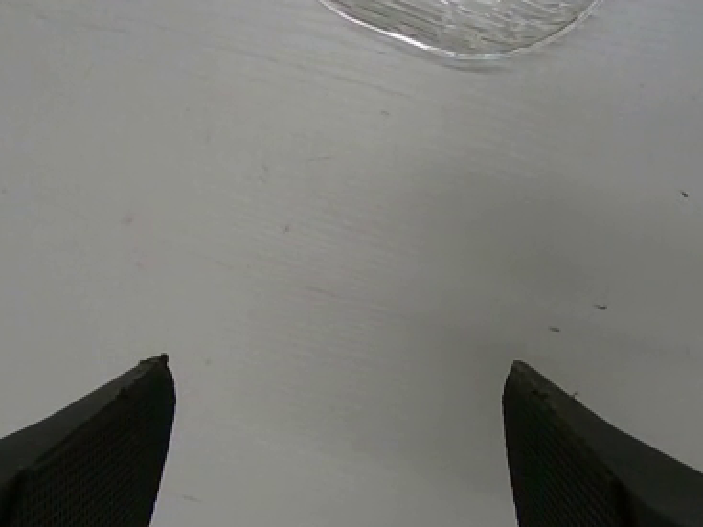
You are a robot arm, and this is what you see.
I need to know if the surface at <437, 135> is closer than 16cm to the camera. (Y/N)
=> N
